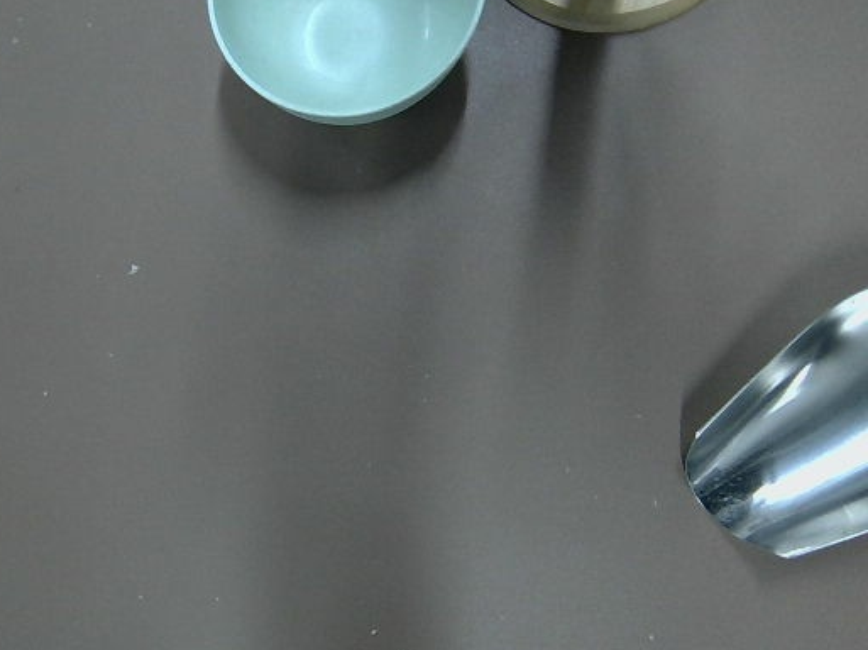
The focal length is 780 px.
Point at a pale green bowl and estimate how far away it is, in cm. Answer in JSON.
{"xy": [344, 19], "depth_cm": 42.2}
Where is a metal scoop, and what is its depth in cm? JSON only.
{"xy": [775, 464], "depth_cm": 36.5}
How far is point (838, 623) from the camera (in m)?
0.365
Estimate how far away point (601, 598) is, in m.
0.380
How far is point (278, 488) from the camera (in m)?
0.408
